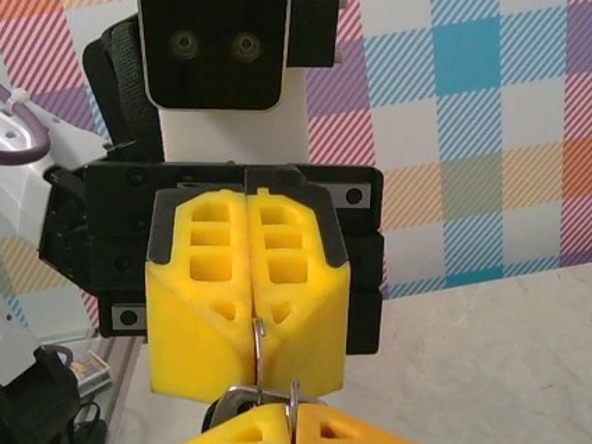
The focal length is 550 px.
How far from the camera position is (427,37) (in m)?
0.69

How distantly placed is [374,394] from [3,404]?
0.35 m

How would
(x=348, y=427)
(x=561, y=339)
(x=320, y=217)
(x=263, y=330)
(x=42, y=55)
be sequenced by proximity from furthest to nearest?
1. (x=42, y=55)
2. (x=561, y=339)
3. (x=320, y=217)
4. (x=263, y=330)
5. (x=348, y=427)

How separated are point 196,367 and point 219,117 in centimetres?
9.5

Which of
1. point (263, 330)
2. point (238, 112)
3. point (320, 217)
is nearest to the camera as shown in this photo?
point (263, 330)

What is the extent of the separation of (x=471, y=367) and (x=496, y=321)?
99 mm

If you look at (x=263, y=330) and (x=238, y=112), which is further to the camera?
(x=238, y=112)

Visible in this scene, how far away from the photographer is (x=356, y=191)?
0.644 ft

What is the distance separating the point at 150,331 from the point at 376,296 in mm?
93

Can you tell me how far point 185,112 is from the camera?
0.599ft

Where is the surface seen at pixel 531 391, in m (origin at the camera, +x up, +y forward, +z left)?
(-0.167, 0.541, -0.232)

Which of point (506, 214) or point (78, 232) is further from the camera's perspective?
point (506, 214)

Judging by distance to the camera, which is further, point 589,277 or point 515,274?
point 515,274

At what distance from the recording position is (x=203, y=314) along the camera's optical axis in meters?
0.12

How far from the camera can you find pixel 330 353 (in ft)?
0.41

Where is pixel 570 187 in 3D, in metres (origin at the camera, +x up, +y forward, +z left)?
(0.049, 0.786, -0.390)

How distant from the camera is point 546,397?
0.53 meters

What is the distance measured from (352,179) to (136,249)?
78 mm

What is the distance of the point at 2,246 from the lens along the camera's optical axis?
72.5cm

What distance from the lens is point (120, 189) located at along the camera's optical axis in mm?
175

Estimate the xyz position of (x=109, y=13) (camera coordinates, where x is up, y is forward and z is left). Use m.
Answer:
(0.248, 0.649, 0.222)

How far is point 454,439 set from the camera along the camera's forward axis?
498mm

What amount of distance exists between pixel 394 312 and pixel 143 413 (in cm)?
33.3
